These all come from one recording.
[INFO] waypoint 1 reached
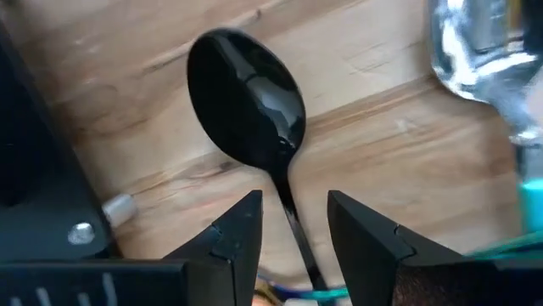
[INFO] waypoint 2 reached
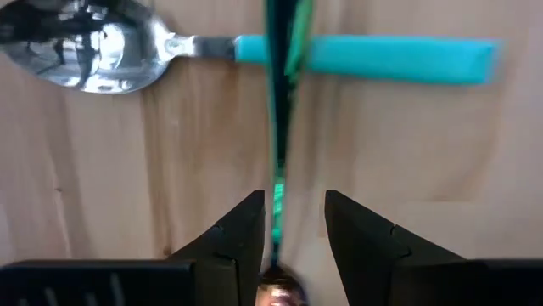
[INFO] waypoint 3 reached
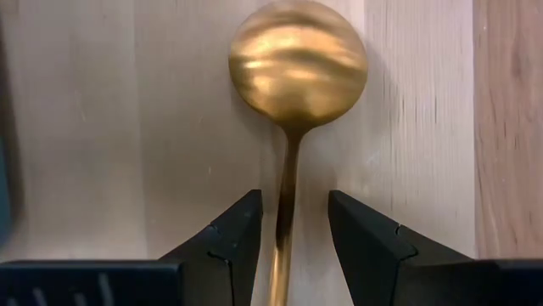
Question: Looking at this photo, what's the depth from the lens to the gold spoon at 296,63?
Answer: 3.6 inches

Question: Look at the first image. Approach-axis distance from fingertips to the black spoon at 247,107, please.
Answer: 0.4 inches

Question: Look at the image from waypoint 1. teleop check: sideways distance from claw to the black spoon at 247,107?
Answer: 0.8 inches to the left

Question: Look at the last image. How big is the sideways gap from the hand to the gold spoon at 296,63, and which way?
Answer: 0.1 inches to the left

